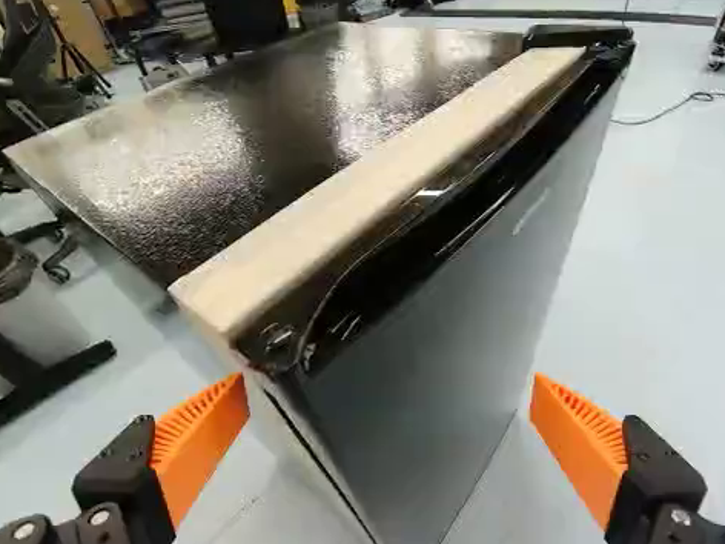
lens-to-surface at (x=151, y=188) distance - 271 mm
measured distance the surface at (x=139, y=538) to the surface at (x=29, y=291) - 1324 mm
farther from viewpoint the surface at (x=587, y=56) vs the surface at (x=139, y=538) - the surface at (x=587, y=56)
Euclidean distance the surface at (x=587, y=56) to the surface at (x=713, y=92) - 2700 mm
